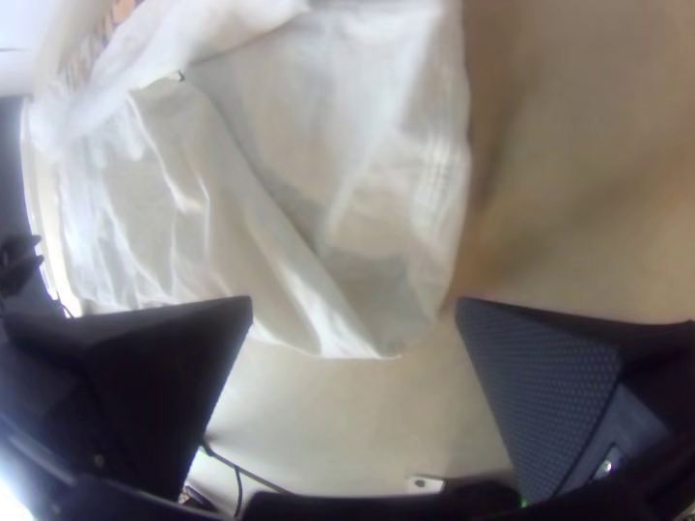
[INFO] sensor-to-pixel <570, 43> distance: 8.6 cm.
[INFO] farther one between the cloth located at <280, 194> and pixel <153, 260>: Pixel <153, 260>.
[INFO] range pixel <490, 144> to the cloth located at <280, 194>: 9.9 cm.
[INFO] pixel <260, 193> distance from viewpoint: 16.0 cm.
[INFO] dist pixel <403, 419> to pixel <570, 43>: 21.1 cm.
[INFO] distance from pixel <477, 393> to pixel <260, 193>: 15.3 cm.
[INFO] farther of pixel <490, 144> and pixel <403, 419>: Pixel <403, 419>.
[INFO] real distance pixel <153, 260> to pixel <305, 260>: 16.6 cm.
